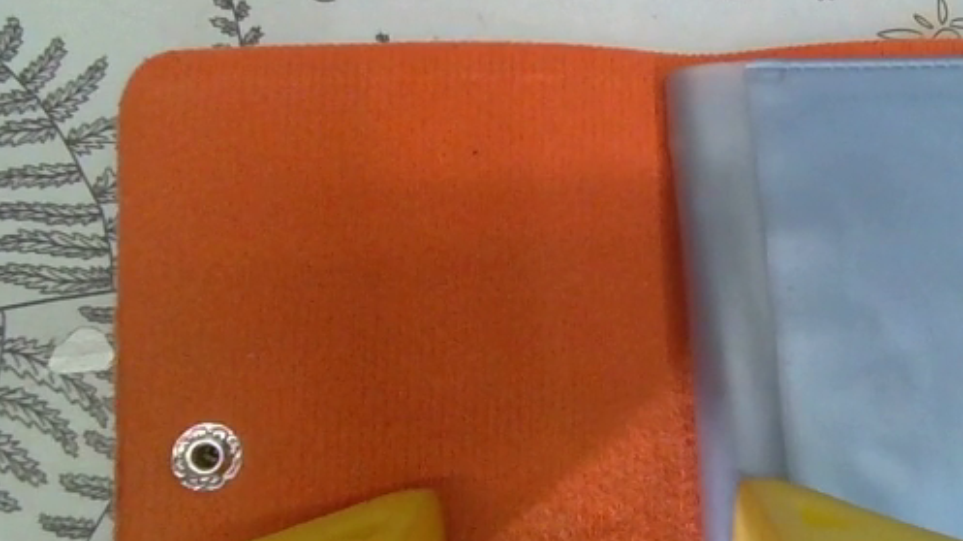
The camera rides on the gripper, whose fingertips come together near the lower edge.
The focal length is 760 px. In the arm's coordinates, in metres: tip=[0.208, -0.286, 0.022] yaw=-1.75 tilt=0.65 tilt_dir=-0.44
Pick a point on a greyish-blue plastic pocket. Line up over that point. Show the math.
Greyish-blue plastic pocket: at (938, 303)
Where the gripper would land: (584, 516)
Gap right in the image: about 0.048 m
Gap up in the image: about 0.027 m
Image right, in the arm's axes = (cos(yaw), sin(yaw)) = (cos(-1.75), sin(-1.75)) = (-0.178, -0.984)
Image up, in the arm's axes = (-sin(yaw), cos(yaw)) = (0.984, -0.178)
Move = gap right * image right + gap up * image up = 0.048 * (-0.178, -0.984) + 0.027 * (0.984, -0.178) = (0.018, -0.052) m
Goal = tip + move = (0.208, -0.286) + (0.018, -0.052) = (0.226, -0.338) m
Distance to move = sqrt(0.018^2 + (-0.052)^2) = 0.055 m
Already lined up (within 0.02 m)? 0.055 >= 0.02, so no
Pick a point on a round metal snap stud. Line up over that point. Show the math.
Round metal snap stud: at (206, 456)
Where the gripper would land: (584, 516)
Gap right in the image: about -0.047 m
Gap up in the image: about 0.009 m
Image right, in the arm's axes = (cos(yaw), sin(yaw)) = (cos(-1.75), sin(-1.75)) = (-0.178, -0.984)
Image up, in the arm's axes = (-sin(yaw), cos(yaw)) = (0.984, -0.178)
Move = gap right * image right + gap up * image up = -0.047 * (-0.178, -0.984) + 0.009 * (0.984, -0.178) = (0.017, 0.045) m
Goal = tip + move = (0.208, -0.286) + (0.017, 0.045) = (0.225, -0.241) m
Distance to move = sqrt(0.017^2 + 0.045^2) = 0.048 m
Already lined up (within 0.02 m)? 0.048 >= 0.02, so no
